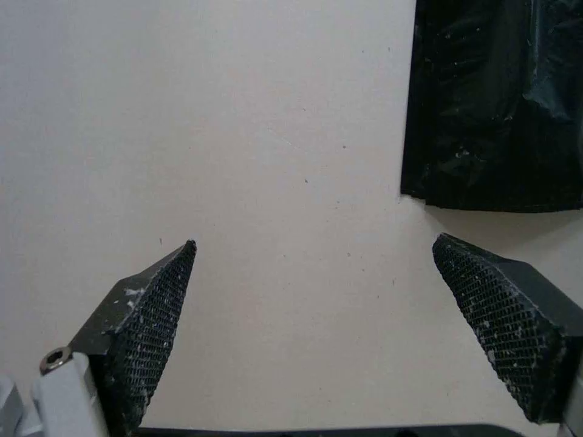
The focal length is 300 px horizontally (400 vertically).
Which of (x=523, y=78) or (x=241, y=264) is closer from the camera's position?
(x=523, y=78)

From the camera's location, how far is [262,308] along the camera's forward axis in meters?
0.533

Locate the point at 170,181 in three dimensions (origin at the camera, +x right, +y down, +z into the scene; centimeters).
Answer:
(-20.7, -5.4, 50.8)

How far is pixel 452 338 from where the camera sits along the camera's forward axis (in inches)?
20.15

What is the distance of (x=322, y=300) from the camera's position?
1.708 ft

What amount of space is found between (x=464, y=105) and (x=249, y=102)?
32.1 cm

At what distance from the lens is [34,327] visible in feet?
1.901

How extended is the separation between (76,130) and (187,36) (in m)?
0.234

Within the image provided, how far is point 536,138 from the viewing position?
396mm

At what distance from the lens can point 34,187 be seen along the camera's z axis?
20.86 inches

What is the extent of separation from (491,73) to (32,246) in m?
0.797

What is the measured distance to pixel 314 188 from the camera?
0.489 m

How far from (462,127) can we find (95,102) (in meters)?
0.586

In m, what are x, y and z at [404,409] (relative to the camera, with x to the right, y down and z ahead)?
(0.209, 0.257, 0.543)

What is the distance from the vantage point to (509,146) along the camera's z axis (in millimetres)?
408

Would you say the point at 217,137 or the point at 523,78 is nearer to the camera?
the point at 523,78

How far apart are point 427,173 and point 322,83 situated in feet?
0.640

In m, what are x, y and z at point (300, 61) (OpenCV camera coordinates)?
(0.014, -0.189, 0.459)

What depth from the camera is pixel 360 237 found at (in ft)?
1.628

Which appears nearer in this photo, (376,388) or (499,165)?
(499,165)

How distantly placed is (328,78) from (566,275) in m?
0.451
